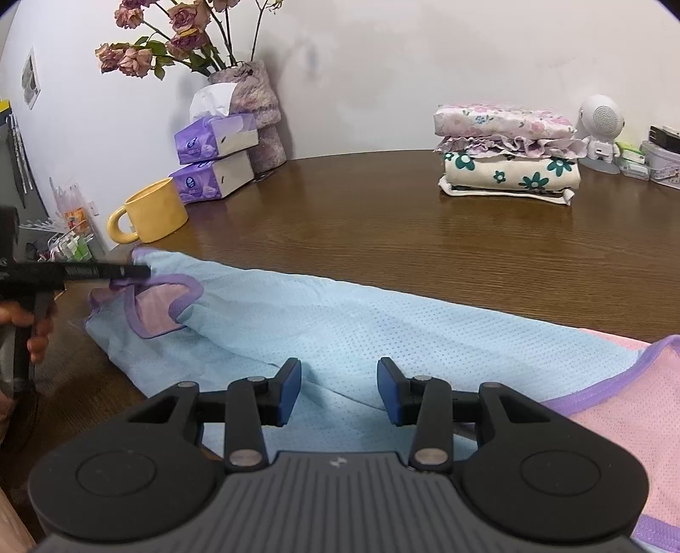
How much distance separates the camera from the spot at (x=183, y=171)? [cm] -> The depth of the spot at (x=183, y=171) is 52.0 centimetres.
Range to the yellow mug @ (x=149, y=210)? [cm] -> In camera coordinates, the yellow mug @ (x=149, y=210) has a depth of 41.6 centimetres.
Distance from camera: which is greater, the spot at (x=218, y=235) or the brown table @ (x=383, y=229)? -> Comparing the spot at (x=218, y=235) with the brown table @ (x=383, y=229), the object at greater depth is the spot at (x=218, y=235).
Which object, the spot at (x=201, y=314) or the spot at (x=466, y=167), has more distance to the camera? -> Of the spot at (x=201, y=314) and the spot at (x=466, y=167), the one farther from the camera is the spot at (x=466, y=167).
Has the spot at (x=433, y=433) got more than 14 centimetres of space between it and the camera? Yes or no? -> No.
